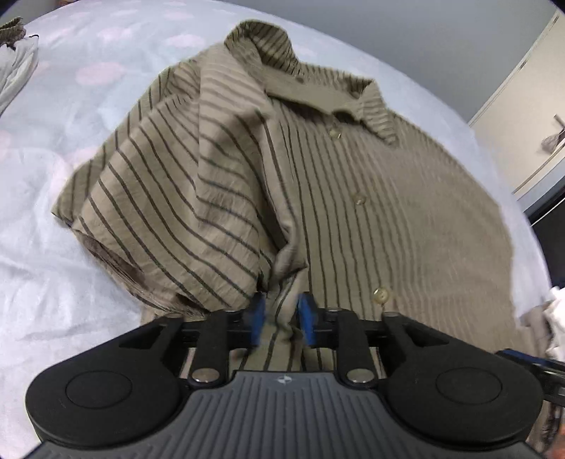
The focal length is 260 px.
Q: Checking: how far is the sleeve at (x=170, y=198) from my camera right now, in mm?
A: 132 mm
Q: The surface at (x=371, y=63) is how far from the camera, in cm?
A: 59.4 cm
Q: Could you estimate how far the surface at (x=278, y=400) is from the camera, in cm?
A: 4.8 cm
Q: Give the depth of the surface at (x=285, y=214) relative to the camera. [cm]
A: 14.9 cm
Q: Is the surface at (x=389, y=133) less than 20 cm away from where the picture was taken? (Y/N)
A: N
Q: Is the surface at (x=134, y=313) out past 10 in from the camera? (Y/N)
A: N
